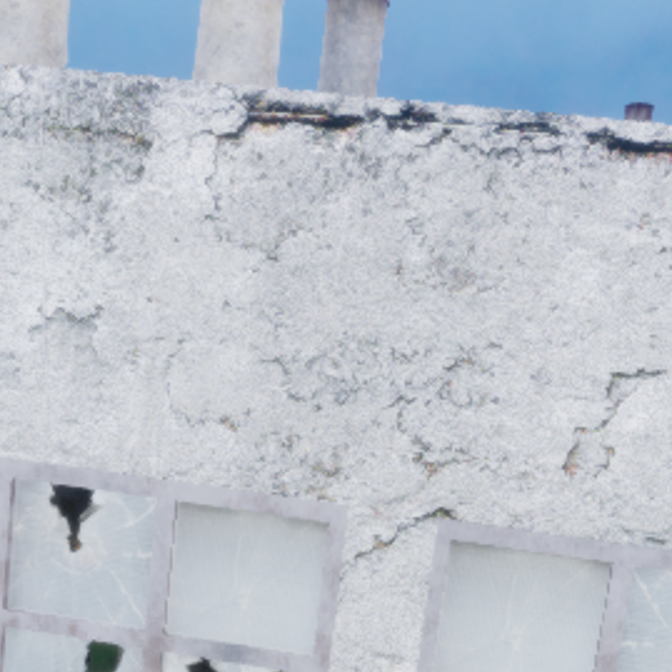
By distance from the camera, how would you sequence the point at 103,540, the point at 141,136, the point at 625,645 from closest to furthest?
1. the point at 141,136
2. the point at 103,540
3. the point at 625,645

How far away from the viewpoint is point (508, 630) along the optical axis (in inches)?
520

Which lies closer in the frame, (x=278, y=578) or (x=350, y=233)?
(x=350, y=233)

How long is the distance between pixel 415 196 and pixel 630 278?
1560 millimetres

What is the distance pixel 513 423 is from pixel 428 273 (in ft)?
3.92

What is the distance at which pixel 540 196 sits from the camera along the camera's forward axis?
18.5 feet

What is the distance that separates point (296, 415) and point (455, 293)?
1411 millimetres

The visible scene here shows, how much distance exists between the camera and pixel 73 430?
19.5ft

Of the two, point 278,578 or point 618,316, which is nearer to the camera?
point 618,316

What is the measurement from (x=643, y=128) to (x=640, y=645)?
38.9 feet

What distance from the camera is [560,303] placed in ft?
18.3

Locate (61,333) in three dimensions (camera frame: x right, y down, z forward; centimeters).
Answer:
(-201, 2, 601)

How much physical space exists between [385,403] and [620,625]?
2.32 m

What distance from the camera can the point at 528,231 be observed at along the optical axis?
18.5ft

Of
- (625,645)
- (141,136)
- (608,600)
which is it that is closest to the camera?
(608,600)

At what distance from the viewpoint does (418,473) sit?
5.62 m

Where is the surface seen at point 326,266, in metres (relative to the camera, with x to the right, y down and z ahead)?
(-0.06, -0.44, 5.80)

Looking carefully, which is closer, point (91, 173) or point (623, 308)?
point (623, 308)

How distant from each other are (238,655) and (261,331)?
243 centimetres

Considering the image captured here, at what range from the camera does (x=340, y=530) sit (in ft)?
18.7

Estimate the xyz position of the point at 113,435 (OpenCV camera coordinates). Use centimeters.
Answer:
(-164, 77, 592)

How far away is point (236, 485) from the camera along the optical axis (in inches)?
227

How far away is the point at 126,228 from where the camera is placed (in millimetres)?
6000
